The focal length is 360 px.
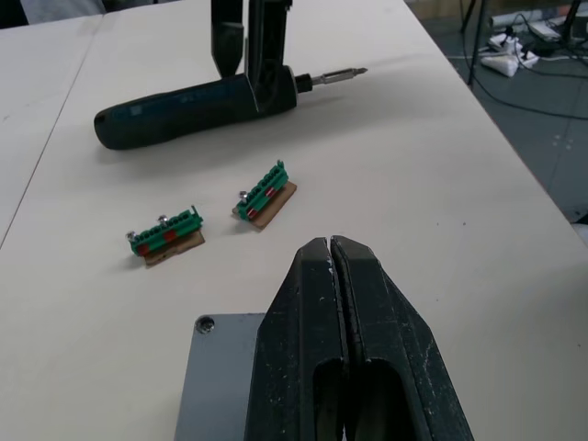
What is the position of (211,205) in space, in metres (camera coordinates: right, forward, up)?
(-0.061, 0.267, 0.010)

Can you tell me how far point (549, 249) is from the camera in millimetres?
217

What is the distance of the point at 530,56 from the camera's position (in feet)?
4.519

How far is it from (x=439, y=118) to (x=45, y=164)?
1.149 feet

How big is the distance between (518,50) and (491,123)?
1421mm

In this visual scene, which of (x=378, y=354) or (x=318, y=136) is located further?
(x=318, y=136)

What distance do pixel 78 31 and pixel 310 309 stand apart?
2.049 feet

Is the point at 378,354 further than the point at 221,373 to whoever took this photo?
No

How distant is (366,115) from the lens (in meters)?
0.314

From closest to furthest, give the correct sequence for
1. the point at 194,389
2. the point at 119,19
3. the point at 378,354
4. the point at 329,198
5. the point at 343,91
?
the point at 378,354, the point at 194,389, the point at 329,198, the point at 343,91, the point at 119,19

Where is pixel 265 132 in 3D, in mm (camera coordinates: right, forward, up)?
(-25, 311, 74)

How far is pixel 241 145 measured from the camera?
304mm

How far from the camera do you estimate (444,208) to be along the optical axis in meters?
0.243

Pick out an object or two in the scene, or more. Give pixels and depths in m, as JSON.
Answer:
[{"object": "electric screwdriver", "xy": [197, 104], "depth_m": 0.301}, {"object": "lid", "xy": [220, 376], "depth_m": 0.137}]

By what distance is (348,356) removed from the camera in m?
0.062

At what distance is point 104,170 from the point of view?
0.308 meters

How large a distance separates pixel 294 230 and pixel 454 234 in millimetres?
103

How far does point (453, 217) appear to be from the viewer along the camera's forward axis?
237 millimetres
